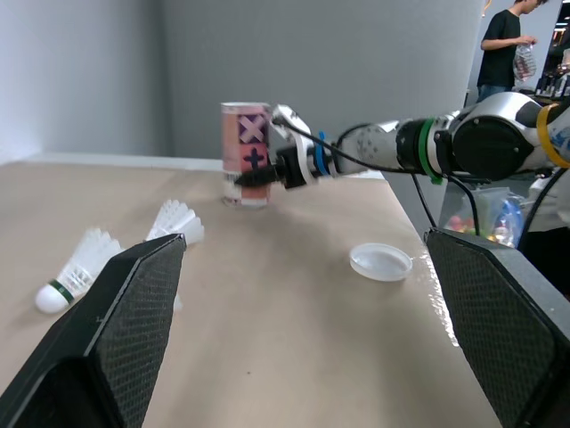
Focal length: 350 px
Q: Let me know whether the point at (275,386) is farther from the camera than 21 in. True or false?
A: False.
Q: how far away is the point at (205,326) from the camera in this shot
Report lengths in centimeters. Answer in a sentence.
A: Seen from the camera, the point at (205,326) lies at a depth of 28.1 cm.
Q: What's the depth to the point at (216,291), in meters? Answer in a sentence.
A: Along the camera's viewing axis, the point at (216,291) is 0.325 m out.
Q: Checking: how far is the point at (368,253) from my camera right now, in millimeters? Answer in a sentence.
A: The distance from the camera to the point at (368,253) is 397 mm.
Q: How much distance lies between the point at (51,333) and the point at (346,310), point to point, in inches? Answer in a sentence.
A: distance from the point at (51,333) to the point at (346,310) is roughly 10.7 in
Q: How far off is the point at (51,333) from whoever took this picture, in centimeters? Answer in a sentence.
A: The range from the camera to the point at (51,333) is 5.9 cm.
